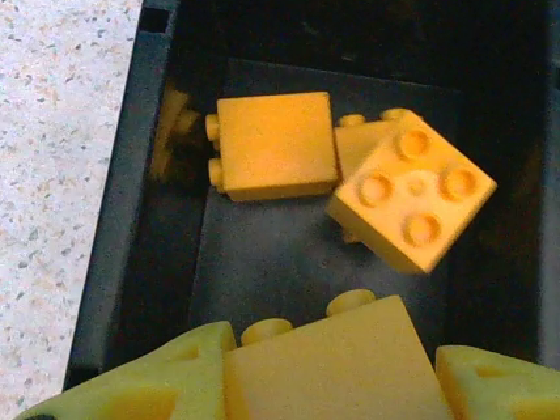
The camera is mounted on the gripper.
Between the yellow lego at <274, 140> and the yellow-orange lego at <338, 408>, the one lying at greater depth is the yellow lego.
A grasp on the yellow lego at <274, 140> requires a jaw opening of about 3.8 centimeters.
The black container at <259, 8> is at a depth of 16.7 centimeters.
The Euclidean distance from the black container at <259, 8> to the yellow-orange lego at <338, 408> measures 13.3 centimeters.
